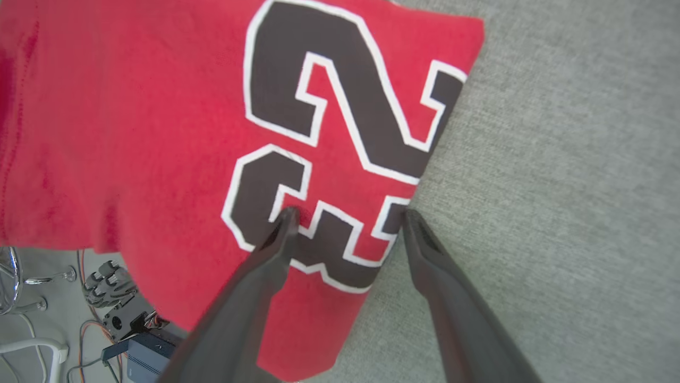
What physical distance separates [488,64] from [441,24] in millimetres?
26

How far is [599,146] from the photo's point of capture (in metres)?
0.090

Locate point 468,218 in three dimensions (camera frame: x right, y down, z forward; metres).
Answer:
(0.052, 0.011, 0.104)

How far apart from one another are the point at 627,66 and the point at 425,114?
0.074 meters

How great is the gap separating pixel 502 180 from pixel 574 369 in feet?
0.280

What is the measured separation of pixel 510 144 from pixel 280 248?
9.1cm

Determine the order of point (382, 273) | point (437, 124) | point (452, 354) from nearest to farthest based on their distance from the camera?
1. point (452, 354)
2. point (437, 124)
3. point (382, 273)

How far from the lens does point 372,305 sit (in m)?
0.122

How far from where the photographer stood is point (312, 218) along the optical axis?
0.102 m

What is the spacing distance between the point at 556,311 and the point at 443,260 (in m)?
0.066

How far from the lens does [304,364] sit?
11.9 centimetres

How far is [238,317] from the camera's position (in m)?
0.064

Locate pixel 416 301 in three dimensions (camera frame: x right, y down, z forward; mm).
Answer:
(35, 49, 116)

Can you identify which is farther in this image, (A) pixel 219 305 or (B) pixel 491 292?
(B) pixel 491 292

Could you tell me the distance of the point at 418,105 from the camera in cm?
8.7

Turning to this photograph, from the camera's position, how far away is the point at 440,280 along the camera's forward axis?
7.2 centimetres

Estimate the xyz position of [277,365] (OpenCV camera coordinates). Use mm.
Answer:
(-28, 81, 119)

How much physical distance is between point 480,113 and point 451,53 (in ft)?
0.086

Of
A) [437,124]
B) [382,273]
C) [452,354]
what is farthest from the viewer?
[382,273]

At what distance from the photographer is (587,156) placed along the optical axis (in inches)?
3.58

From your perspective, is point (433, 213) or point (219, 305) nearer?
point (219, 305)

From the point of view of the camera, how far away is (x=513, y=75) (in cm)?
9.4

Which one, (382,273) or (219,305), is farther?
(382,273)
